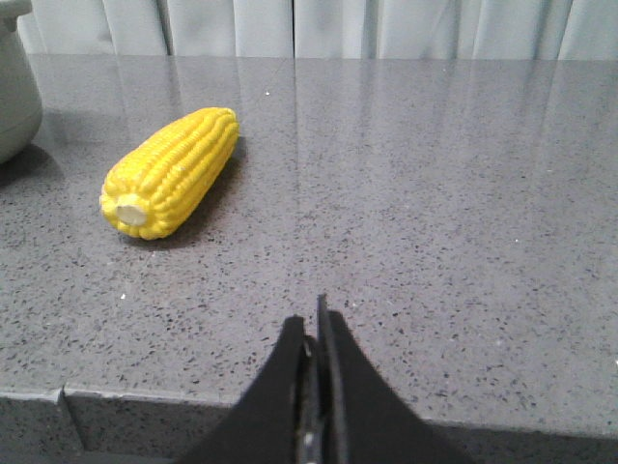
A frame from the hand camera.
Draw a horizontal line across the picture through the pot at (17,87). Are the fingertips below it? yes
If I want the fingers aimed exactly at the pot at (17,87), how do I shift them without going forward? 0.219 m to the left, then 0.039 m up
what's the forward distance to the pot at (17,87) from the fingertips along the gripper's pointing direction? 0.268 m
